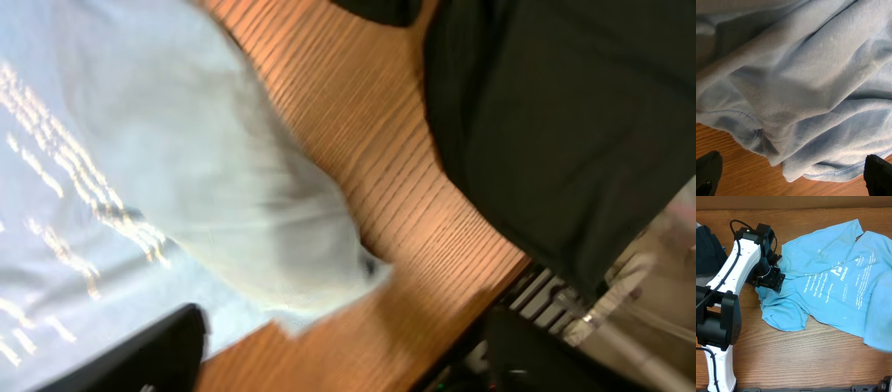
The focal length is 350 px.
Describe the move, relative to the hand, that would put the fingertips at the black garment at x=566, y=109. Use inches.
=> 7.2 in to the right, then 0.6 in up, then 8.8 in forward
